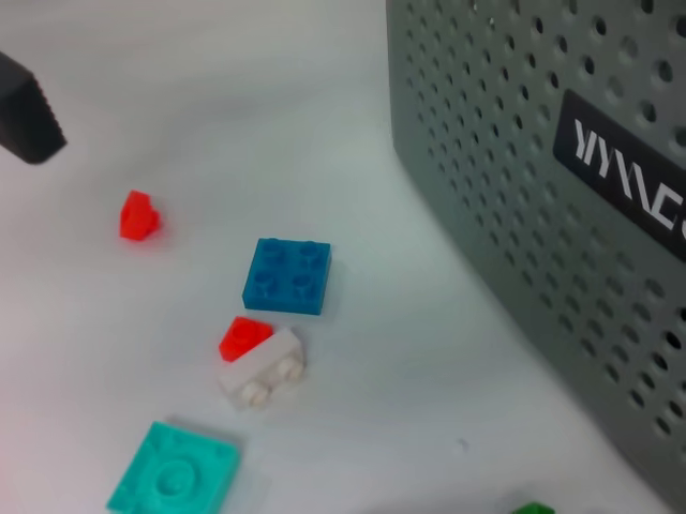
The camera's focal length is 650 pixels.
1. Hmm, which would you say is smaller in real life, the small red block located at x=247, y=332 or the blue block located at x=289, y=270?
The small red block
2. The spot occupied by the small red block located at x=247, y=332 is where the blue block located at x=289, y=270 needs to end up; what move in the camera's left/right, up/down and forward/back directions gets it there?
Left by 14 millimetres / down by 23 millimetres / back by 19 millimetres
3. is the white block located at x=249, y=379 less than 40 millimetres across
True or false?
True
